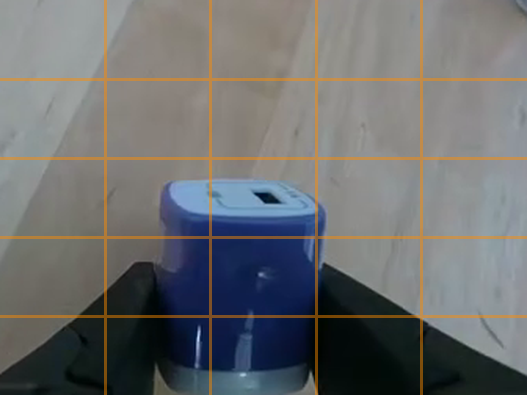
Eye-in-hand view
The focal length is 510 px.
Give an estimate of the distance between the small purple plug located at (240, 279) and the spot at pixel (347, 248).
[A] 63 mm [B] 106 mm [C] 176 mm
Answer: [A] 63 mm
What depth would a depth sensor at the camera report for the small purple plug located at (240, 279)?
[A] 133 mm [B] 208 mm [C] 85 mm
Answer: [C] 85 mm
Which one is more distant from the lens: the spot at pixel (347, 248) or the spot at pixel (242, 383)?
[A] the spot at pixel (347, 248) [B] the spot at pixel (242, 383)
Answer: [A] the spot at pixel (347, 248)
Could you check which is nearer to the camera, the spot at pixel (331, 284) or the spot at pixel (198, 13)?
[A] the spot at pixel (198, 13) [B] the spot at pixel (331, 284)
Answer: [B] the spot at pixel (331, 284)
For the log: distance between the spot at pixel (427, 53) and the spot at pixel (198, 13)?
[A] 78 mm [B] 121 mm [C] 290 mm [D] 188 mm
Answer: [A] 78 mm
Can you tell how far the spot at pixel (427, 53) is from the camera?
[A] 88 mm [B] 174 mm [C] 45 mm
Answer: [B] 174 mm
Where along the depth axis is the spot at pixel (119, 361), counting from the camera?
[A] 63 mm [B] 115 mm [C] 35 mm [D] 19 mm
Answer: [A] 63 mm
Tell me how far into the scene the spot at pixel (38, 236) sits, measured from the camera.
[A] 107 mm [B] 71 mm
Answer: [A] 107 mm
